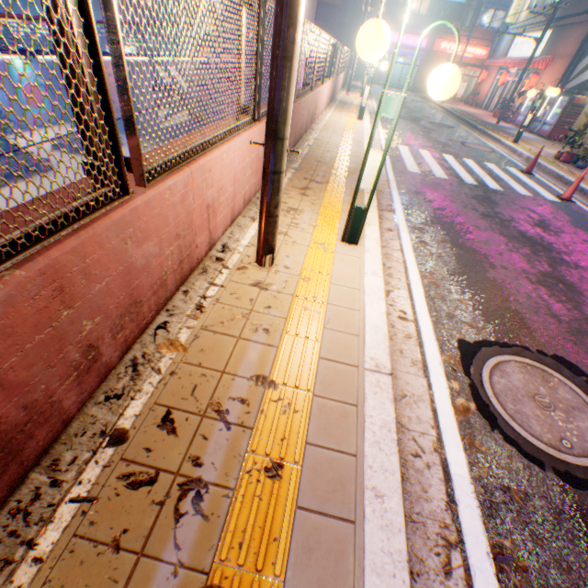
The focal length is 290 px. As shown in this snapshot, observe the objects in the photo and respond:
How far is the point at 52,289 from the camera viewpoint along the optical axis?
54.3 inches

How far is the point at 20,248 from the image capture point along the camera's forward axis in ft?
3.79

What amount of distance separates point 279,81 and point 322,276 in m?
1.80

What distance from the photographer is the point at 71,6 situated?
1.15 meters

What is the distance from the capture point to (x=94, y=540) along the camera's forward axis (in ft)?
4.50

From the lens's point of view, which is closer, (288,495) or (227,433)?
(288,495)

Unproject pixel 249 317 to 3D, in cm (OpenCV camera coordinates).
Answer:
(-40, 21, 262)

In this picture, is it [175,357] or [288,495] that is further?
[175,357]

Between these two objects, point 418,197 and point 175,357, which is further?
point 418,197

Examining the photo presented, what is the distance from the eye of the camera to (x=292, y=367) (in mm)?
2268

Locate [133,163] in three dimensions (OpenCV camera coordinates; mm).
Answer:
(-930, -759, 1705)

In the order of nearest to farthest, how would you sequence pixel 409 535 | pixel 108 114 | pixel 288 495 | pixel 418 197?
1. pixel 108 114
2. pixel 288 495
3. pixel 409 535
4. pixel 418 197

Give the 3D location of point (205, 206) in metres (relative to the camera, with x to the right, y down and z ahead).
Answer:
(-0.86, -0.85, 2.85)

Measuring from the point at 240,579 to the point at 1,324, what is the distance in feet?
4.94

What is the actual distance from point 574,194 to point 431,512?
10.9 m

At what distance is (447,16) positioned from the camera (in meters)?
34.3

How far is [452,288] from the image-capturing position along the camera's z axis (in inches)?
151

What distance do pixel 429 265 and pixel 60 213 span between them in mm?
4178

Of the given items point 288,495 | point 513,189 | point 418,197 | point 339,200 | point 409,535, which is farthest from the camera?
point 513,189

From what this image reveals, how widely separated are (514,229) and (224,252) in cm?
577

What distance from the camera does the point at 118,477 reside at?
61.9 inches

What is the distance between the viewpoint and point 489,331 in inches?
129

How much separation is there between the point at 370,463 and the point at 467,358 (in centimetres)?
170
